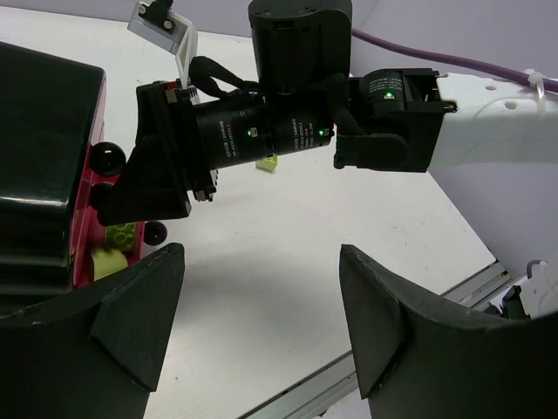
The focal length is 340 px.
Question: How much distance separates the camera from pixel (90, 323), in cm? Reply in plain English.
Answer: That's 7.6 cm.

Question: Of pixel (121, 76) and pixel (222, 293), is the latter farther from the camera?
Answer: nope

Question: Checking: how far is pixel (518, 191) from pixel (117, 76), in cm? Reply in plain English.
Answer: 81.9 cm or so.

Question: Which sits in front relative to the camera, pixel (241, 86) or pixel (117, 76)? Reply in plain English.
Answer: That would be pixel (241, 86).

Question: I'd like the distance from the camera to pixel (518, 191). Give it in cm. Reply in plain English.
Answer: 72.1 cm, roughly.

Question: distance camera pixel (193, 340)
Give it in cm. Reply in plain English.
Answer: I'd estimate 38.9 cm.

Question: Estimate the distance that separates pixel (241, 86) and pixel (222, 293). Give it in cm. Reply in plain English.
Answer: I'd say 26.0 cm.

